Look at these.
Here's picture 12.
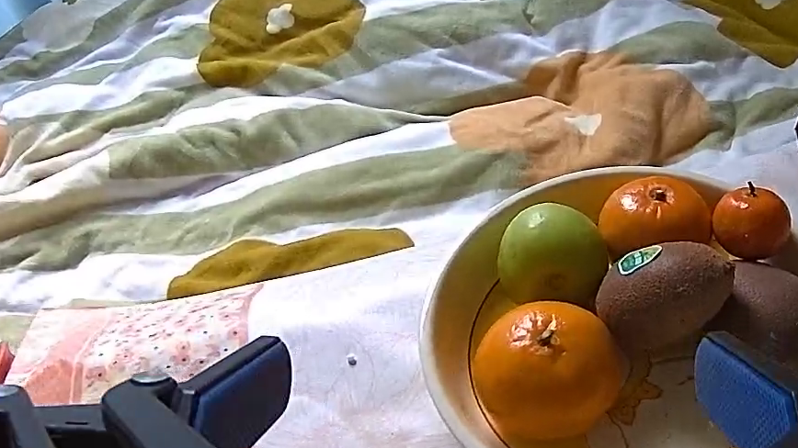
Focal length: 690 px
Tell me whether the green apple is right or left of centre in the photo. Right
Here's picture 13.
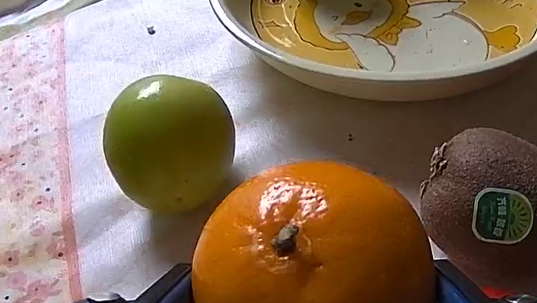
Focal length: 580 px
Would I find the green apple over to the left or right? Left
